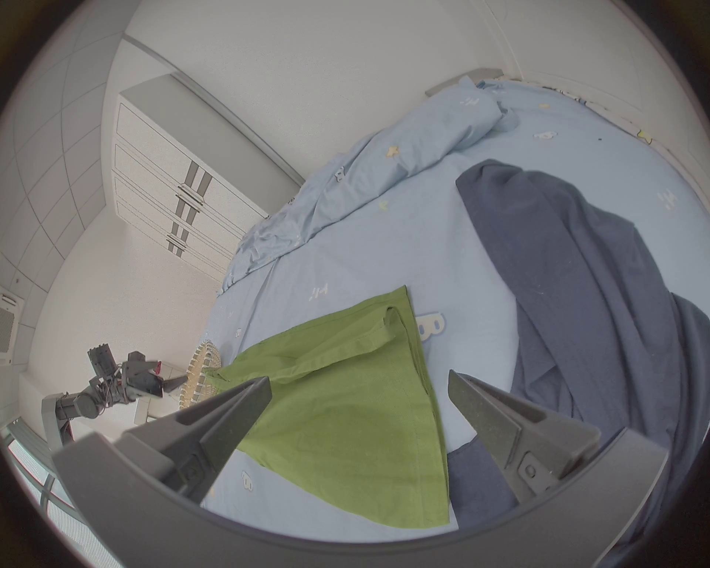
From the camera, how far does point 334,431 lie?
0.179 metres

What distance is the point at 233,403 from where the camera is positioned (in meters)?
0.061

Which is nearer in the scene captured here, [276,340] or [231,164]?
[276,340]

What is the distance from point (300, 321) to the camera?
0.372 meters

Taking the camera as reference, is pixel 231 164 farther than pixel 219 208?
No

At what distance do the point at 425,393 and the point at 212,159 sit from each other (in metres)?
1.533

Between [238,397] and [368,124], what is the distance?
151.6cm

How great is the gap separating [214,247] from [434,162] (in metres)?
1.946

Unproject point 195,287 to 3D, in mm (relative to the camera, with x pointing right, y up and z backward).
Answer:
(-2059, -41, -2056)

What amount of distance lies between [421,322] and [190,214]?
185.5cm

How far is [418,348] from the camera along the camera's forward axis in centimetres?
19.6

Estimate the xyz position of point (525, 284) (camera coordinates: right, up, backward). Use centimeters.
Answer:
(16.8, 0.0, -14.9)

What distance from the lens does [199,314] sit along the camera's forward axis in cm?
222.4

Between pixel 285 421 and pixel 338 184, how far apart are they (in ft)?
1.802

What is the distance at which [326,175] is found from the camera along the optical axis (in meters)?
0.587

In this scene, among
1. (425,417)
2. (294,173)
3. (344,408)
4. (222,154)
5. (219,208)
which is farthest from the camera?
(294,173)

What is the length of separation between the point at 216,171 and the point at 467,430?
59.81 inches

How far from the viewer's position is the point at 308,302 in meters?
0.386

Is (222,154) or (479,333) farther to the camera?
(222,154)

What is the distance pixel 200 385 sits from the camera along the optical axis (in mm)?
410

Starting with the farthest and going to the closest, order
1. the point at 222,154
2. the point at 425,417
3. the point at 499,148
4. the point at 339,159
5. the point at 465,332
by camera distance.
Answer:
the point at 222,154
the point at 339,159
the point at 499,148
the point at 465,332
the point at 425,417

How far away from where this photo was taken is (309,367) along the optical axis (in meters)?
0.191

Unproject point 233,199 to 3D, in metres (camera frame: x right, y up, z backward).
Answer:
(-0.828, 0.584, -1.117)
